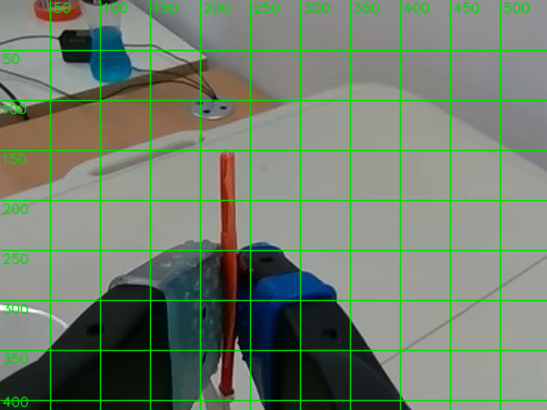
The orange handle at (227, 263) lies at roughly 0.122 m from the camera.
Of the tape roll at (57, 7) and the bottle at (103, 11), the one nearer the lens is the bottle.
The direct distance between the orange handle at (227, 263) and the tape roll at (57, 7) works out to 1.223 m.
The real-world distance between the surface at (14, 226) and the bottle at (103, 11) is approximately 0.624 m.
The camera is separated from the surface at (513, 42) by 0.620 m.
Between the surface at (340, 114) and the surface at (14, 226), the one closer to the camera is the surface at (14, 226).
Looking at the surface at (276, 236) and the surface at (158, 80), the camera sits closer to the surface at (276, 236).
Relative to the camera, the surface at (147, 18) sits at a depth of 1.198 m.
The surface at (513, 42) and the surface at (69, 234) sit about 0.487 m from each other.
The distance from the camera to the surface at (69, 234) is 0.412 m.
